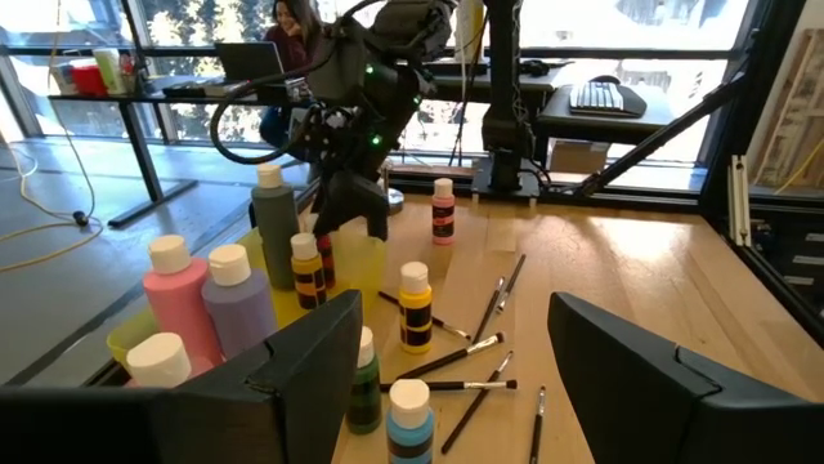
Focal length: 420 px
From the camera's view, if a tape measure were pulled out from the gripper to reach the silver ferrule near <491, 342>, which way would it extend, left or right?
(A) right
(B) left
A
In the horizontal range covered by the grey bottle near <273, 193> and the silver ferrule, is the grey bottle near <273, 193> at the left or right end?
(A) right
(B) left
B
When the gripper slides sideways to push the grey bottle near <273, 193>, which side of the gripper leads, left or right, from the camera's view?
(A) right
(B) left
B
